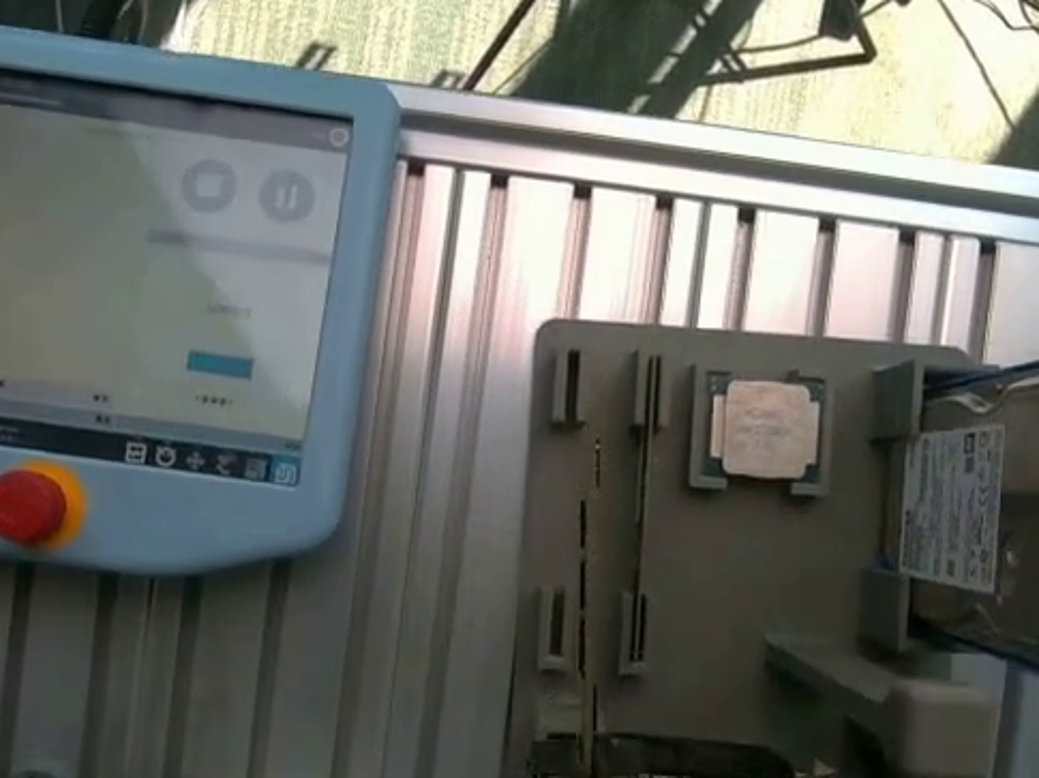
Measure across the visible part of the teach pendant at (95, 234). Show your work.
Real size ≈ 22.3 cm
Opposite edges: (49, 558), (122, 46)
Apparent size = sqrt((122 - 49)^2 + (558 - 46)^2) = 517 px
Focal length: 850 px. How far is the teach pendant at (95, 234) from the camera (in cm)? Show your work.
Distance = focal length * real size / apparent size = 850 * 22.3 / 517 = 36.7 cm
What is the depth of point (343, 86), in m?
0.36
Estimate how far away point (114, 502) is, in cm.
35.4
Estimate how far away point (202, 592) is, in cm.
39.5
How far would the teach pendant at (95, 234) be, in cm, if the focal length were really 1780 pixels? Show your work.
Distance = focal length * real size / apparent size = 1780 * 22.3 / 517 = 76.8 cm
